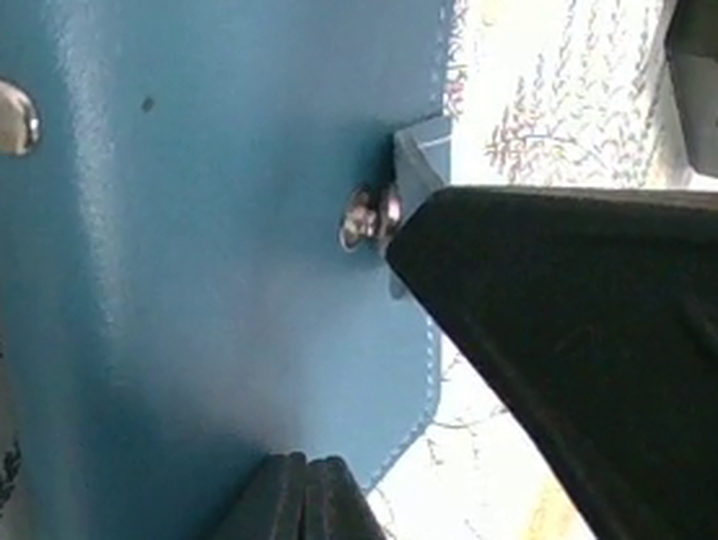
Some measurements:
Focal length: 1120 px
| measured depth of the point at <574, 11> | 25.7 cm. |
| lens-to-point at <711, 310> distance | 11.8 cm. |
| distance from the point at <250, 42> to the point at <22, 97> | 2.7 cm. |
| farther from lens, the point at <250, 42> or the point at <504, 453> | The point at <504, 453>. |
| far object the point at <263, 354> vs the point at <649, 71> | The point at <649, 71>. |
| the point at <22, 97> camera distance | 8.9 cm. |
